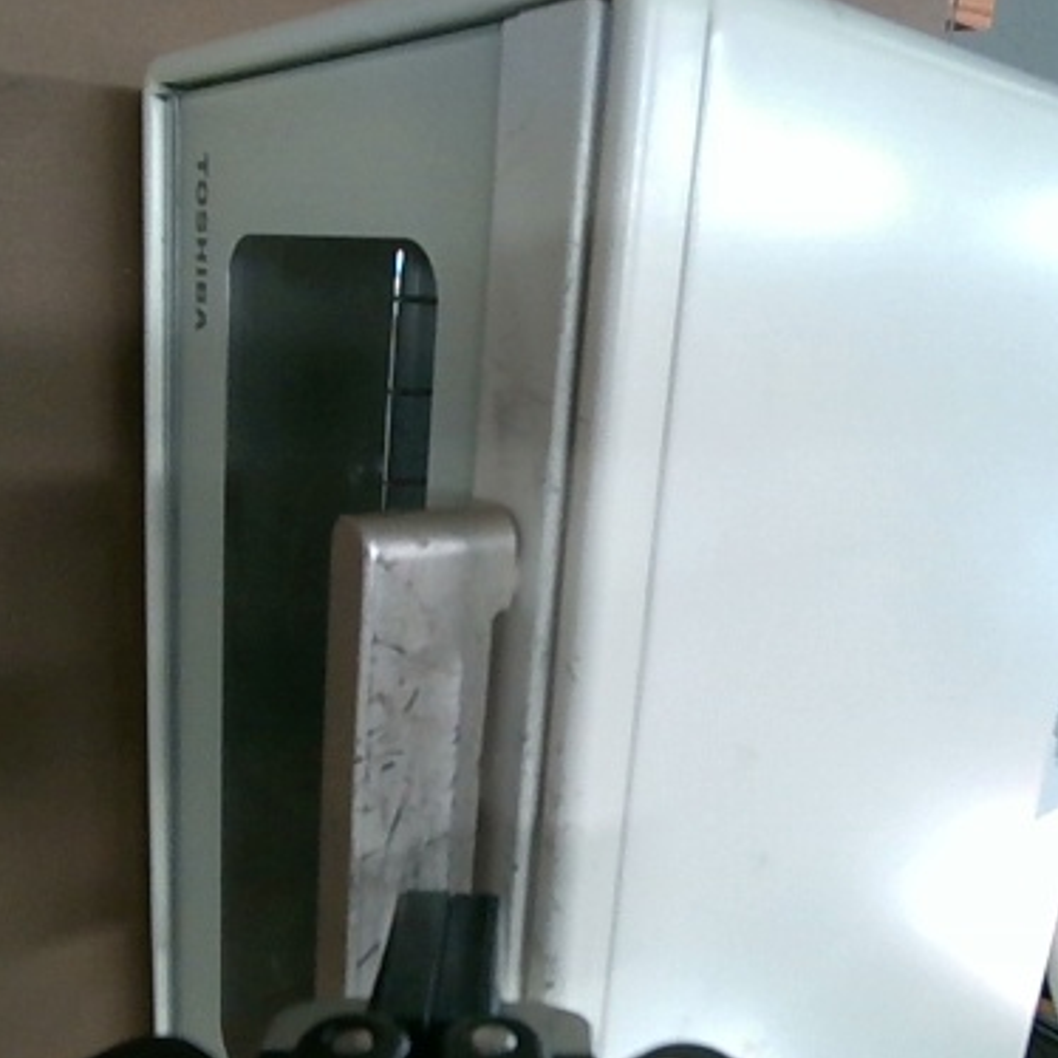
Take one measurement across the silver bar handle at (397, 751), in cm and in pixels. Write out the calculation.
True size: about 2.5 cm
Opposite edges: (322, 748), (480, 755)
Size in pixels = sqrt((480 - 322)^2 + (755 - 748)^2) = 158 px
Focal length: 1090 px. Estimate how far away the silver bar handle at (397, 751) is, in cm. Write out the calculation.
Depth = focal length * true size / size in pixels = 1090 * 2.5 / 158 = 17.2 cm
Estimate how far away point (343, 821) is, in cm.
16.8
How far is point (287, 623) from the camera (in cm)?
25.4
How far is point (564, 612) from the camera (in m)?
0.166
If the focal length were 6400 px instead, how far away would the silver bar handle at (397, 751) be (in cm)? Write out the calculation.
Depth = focal length * true size / size in pixels = 6400 * 2.5 / 158 = 101.3 cm
